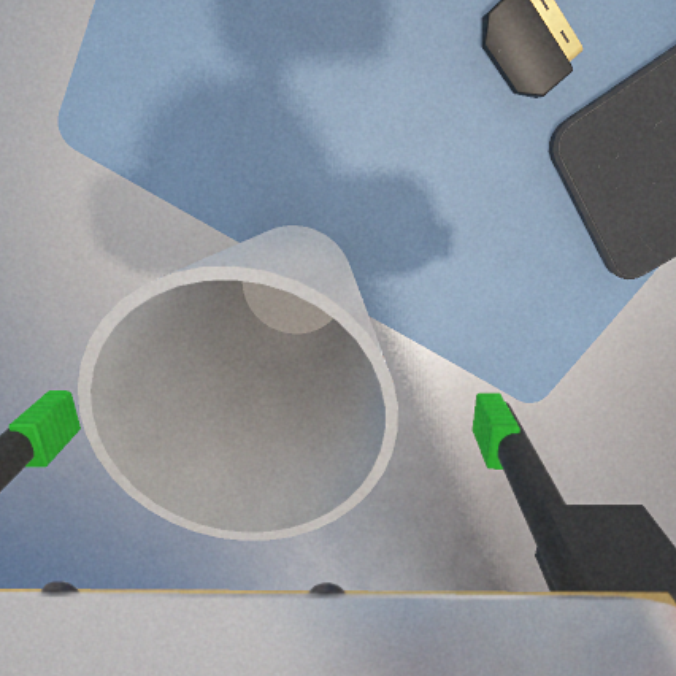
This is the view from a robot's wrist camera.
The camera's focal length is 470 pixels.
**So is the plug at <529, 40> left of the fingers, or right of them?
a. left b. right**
b

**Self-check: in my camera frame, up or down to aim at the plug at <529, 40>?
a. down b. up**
b

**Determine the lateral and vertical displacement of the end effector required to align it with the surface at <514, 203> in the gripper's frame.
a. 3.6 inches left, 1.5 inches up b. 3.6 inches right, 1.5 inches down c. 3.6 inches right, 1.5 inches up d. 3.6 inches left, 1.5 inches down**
c

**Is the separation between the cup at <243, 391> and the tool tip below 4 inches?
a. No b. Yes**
b

